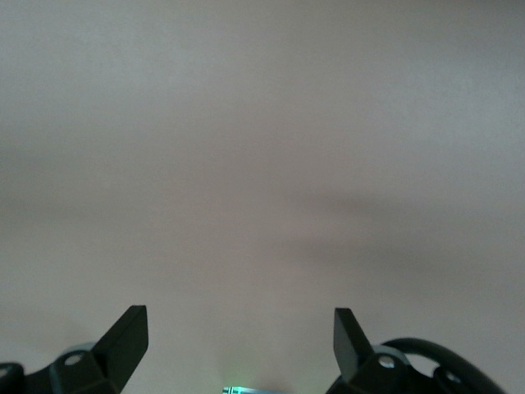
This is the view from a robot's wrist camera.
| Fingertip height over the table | 39.8 centimetres |
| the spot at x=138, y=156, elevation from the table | 0.0 centimetres |
